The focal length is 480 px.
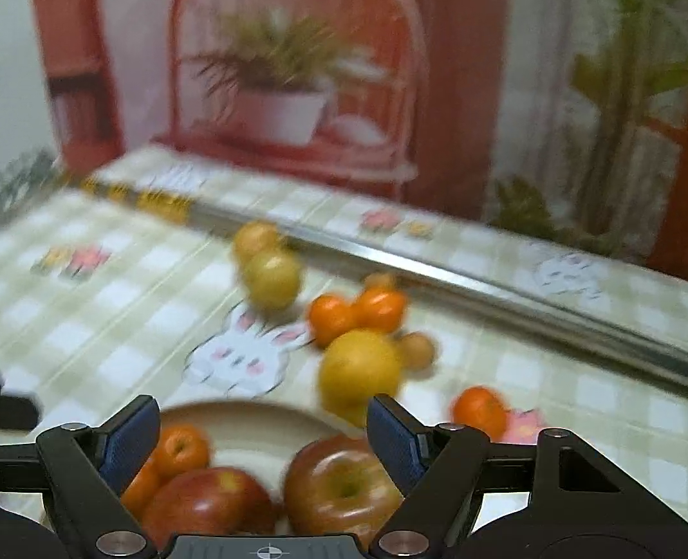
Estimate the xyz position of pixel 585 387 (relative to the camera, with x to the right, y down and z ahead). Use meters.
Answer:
(0.189, 0.080, 0.331)

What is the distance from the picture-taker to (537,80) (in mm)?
591

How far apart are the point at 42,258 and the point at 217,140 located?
0.431 m

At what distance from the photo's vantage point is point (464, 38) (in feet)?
1.933

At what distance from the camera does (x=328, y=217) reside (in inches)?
20.52

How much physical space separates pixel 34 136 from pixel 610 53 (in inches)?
53.36

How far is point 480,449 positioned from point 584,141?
66.0 cm

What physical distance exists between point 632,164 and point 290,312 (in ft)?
1.808

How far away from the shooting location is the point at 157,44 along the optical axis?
0.702m

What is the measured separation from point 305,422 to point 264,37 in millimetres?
602

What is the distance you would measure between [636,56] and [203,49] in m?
0.658

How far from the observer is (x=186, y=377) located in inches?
12.69

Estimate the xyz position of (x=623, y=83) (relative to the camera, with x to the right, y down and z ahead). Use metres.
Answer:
(0.398, -0.266, 0.545)

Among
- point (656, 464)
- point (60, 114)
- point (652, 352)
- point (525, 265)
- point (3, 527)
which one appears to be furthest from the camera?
point (60, 114)

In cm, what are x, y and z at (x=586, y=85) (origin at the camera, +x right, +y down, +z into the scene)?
(34.6, -26.5, 56.9)

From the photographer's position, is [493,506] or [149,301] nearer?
[493,506]

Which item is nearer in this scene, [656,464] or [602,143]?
[656,464]

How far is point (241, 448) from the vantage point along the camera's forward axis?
0.275m

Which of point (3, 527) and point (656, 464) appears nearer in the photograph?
point (3, 527)

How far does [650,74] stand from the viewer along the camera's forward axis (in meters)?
0.522

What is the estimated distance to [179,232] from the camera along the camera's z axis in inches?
18.79

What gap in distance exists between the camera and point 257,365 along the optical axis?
338mm

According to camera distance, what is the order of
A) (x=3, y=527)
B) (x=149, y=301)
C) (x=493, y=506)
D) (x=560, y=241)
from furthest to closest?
(x=560, y=241) → (x=149, y=301) → (x=493, y=506) → (x=3, y=527)
